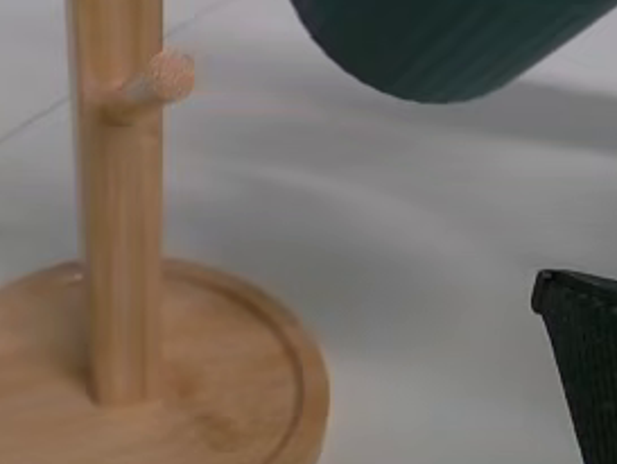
Work out how far the spot at [123, 374] is from the camera's viewpoint. In centimetres, please.
26.3
How far off is the spot at [285, 351] from whoever took this picture, in centimetres?
29.5
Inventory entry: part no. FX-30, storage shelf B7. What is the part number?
The part number is FX-30.
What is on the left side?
It is a wooden stand with a round base, an upright post and a short peg, like a mug tree.
distance camera the spot at [251, 336]
In centimetres, please.
30.1
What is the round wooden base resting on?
The round wooden base is resting on a pale grey surface.
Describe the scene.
A light wooden stand with a round base and a peg stands on a pale grey surface at the left. A dark teal rounded object is partly visible at the top, and a black ridged piece, likely part of the gripper, comes in at the lower right.
Tell me the distance between the camera and the mug tree @ [116, 57]. In centimetres, please.
20.8
